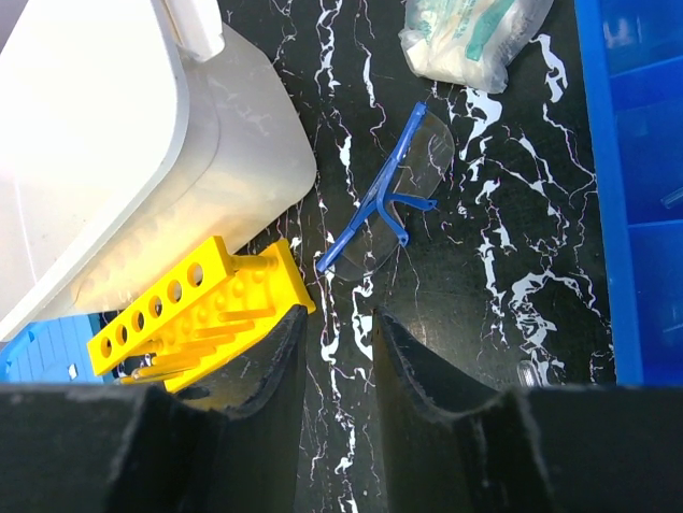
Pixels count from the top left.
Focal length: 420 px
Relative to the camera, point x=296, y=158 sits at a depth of 14.7 inches.
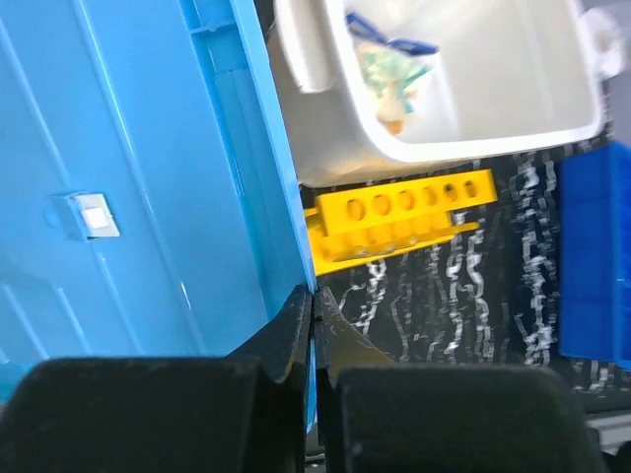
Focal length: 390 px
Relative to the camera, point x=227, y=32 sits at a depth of 5.0 inches.
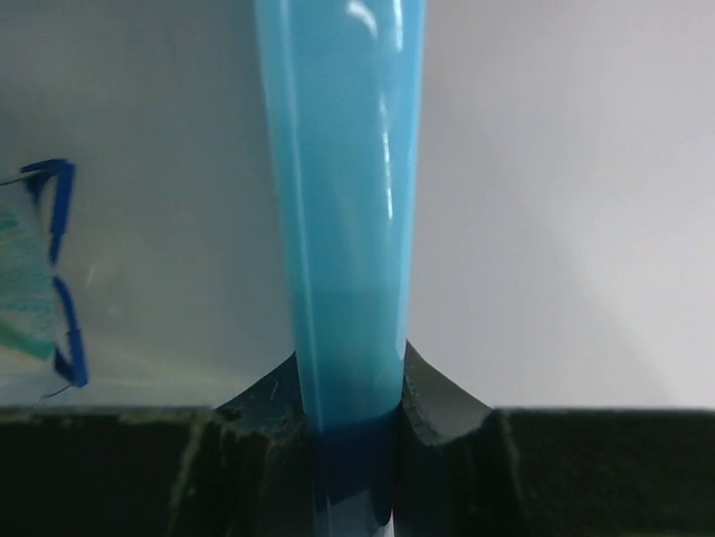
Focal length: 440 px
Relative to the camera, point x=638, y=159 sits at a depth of 16.3 inches.
